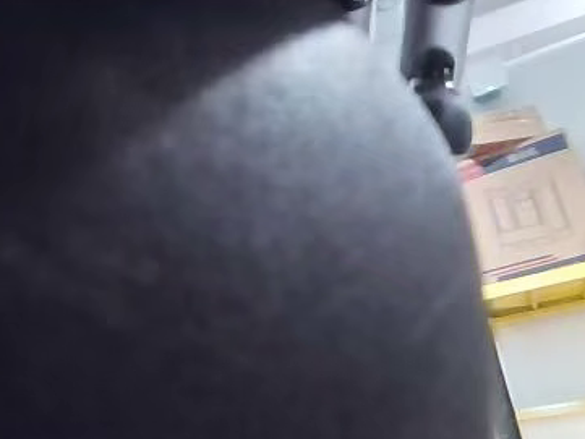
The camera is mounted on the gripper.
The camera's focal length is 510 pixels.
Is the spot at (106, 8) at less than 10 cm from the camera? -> Yes.
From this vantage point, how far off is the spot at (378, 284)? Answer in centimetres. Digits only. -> 10
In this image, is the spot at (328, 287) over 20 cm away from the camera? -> No.
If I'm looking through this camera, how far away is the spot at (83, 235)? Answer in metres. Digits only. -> 0.08
